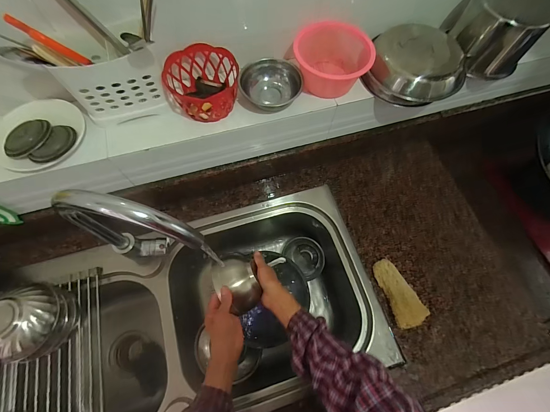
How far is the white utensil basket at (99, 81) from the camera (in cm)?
46.0
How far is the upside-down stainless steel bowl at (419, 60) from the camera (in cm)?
55.0
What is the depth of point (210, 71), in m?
0.46
